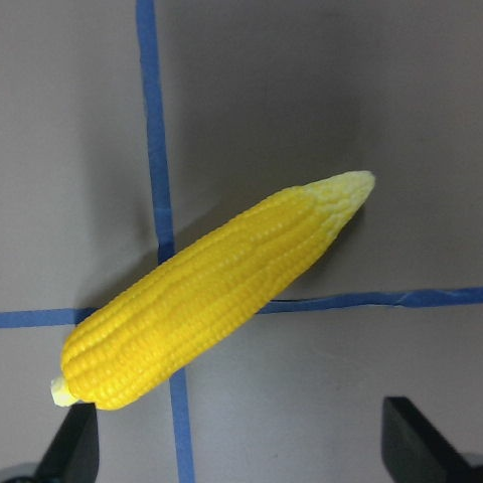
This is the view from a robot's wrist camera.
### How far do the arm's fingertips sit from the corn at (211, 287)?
Roughly 72 mm.

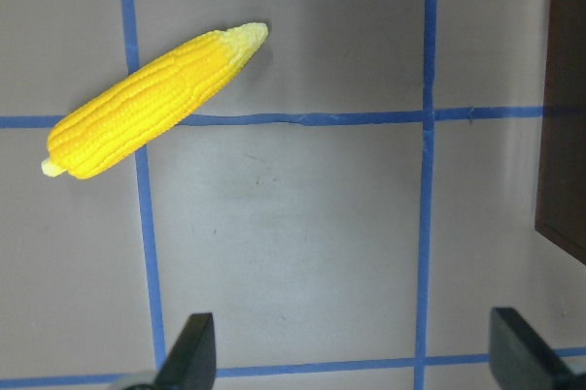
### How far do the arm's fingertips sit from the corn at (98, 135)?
Roughly 243 mm.

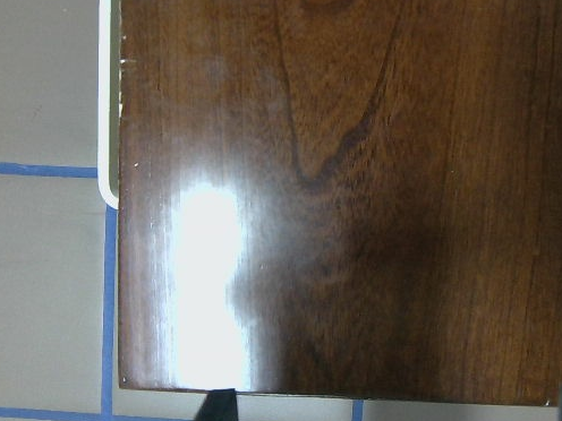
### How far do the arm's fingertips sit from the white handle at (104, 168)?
Roughly 254 mm.

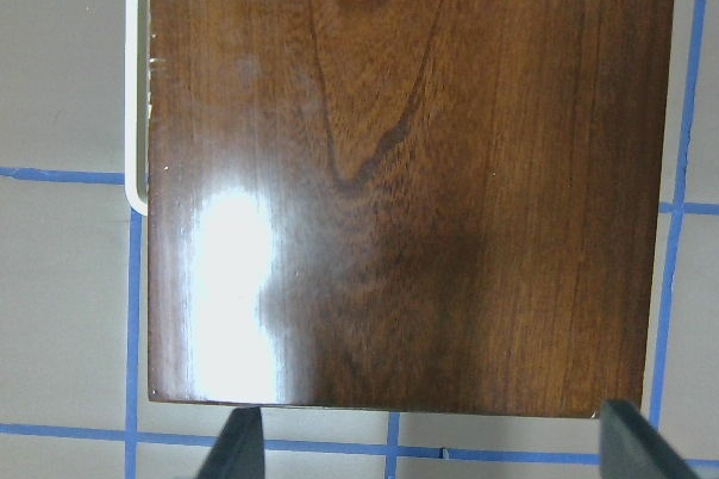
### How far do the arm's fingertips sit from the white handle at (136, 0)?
Roughly 289 mm.

